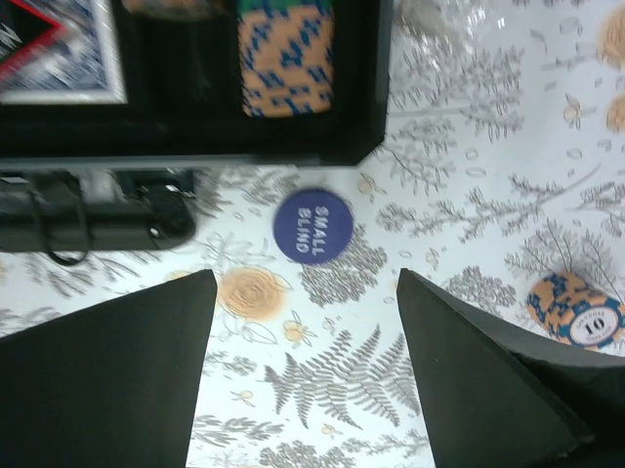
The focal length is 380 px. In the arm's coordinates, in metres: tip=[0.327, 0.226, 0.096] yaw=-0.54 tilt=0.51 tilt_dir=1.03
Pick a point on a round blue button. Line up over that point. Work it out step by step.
Round blue button: at (313, 224)
Where the gripper would land: (305, 215)
Offset right in the image ≈ 0.005 m
Offset up in the image ≈ -0.006 m
Image right, in the arm's axes = (cos(yaw), sin(yaw)) = (cos(-0.54), sin(-0.54)) = (0.858, -0.514)
Image up, in the arm's axes = (-sin(yaw), cos(yaw)) = (0.514, 0.858)
Move = offset right × image right + offset up × image up = 0.005 × (0.858, -0.514) + (-0.006) × (0.514, 0.858) = (0.001, -0.008) m
Goal = tip + move = (0.327, 0.226) + (0.001, -0.008) = (0.328, 0.218) m
Length of the move = √(0.001² + (-0.008)²) = 0.008 m
Lined up before the move (within 0.02 m)? 0.008 < 0.02, so yes
